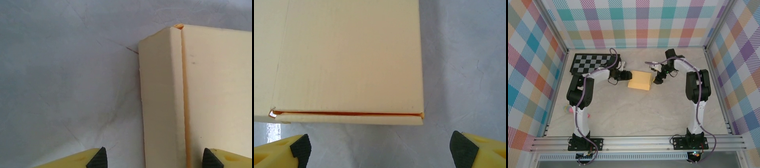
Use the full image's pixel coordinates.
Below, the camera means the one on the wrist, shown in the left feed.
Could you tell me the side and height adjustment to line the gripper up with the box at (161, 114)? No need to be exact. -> right by 4 millimeters; up by 12 millimeters
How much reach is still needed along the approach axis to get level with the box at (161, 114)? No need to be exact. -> 20 millimeters
